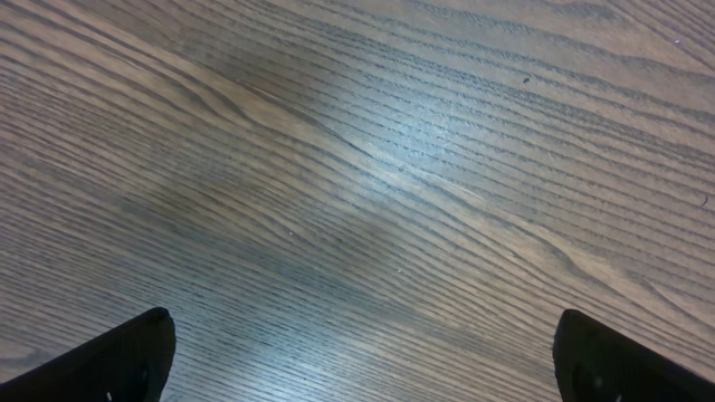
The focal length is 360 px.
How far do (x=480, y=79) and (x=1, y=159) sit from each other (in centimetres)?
23.3

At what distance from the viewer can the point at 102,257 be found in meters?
0.177

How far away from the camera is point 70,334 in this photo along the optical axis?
0.181 m

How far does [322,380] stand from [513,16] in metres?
0.219

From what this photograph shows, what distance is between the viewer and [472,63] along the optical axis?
7.30 inches

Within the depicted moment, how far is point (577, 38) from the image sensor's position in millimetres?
190

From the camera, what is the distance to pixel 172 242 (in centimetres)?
18.0

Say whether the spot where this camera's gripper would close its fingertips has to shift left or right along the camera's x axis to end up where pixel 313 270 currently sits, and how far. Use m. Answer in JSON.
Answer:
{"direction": "left", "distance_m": 0.024}

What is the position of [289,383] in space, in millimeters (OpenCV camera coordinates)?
(-39, 101, 199)

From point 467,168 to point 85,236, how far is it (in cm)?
19.5

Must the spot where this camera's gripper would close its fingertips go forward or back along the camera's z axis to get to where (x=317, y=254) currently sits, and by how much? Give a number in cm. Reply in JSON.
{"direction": "forward", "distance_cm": 9.5}

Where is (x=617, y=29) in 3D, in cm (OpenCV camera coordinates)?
(13.8, -9.2, 19.2)

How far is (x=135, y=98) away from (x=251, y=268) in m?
0.098

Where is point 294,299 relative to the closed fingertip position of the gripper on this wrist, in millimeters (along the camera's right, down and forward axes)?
(-34, 18, 97)

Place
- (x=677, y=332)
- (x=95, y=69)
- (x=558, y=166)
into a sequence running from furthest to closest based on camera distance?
(x=677, y=332) → (x=558, y=166) → (x=95, y=69)

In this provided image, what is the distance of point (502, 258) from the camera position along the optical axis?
20.4 cm

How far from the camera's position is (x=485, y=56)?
0.609ft

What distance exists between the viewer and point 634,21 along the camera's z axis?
7.59 inches

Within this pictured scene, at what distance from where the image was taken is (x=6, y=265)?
17.2 centimetres

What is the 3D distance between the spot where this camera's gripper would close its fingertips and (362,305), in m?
0.105

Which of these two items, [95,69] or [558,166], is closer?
[95,69]

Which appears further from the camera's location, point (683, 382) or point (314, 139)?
point (314, 139)

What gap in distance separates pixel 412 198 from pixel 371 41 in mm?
81

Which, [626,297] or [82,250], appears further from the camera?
[626,297]

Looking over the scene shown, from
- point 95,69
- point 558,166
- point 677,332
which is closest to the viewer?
point 95,69

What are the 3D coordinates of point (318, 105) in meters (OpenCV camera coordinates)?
(-0.020, -0.047, 0.179)

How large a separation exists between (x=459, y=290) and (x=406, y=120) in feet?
0.325
